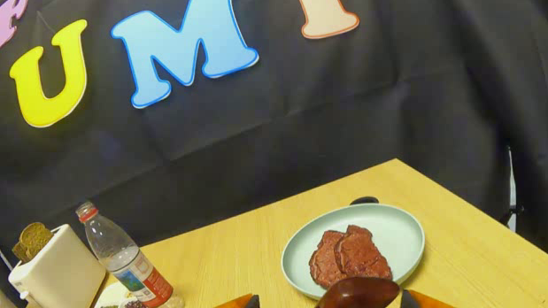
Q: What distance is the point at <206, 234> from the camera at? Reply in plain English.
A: 60.3 cm.
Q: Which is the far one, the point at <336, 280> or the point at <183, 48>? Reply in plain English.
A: The point at <183, 48> is the more distant one.
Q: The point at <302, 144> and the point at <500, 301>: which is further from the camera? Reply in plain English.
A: The point at <302, 144> is more distant.
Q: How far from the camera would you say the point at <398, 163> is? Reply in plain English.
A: About 61.4 cm.
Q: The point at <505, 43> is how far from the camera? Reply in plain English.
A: Looks like 46.3 cm.
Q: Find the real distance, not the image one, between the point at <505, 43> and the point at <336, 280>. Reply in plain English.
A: It's about 70.2 cm.
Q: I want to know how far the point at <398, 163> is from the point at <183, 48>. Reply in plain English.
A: It comes to 64.0 cm.
